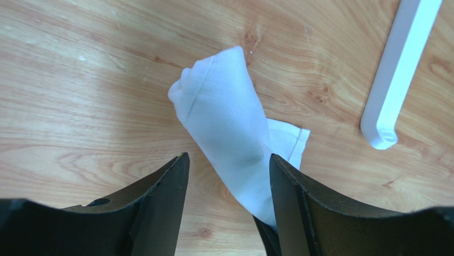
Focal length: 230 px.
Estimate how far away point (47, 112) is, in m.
0.138
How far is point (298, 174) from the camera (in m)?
0.107
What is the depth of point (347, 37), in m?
0.208
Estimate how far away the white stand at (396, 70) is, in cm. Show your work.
Real span ≈ 3.4 cm
Endpoints: (379, 65), (413, 75)
Apparent span = √((413 - 379)² + (75 - 65)²) = 35 px
Distance = focal length × real span / apparent span = 230 × 3.4 / 35 = 22.3 cm
